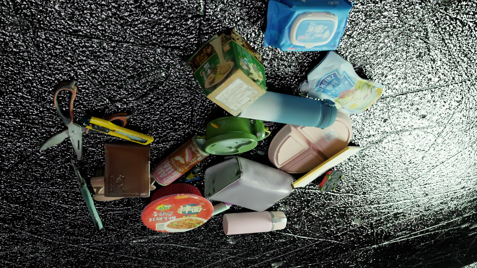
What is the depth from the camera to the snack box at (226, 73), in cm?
62.6
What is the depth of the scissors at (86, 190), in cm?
79.1
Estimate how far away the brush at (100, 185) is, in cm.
81.7
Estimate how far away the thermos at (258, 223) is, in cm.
108.6
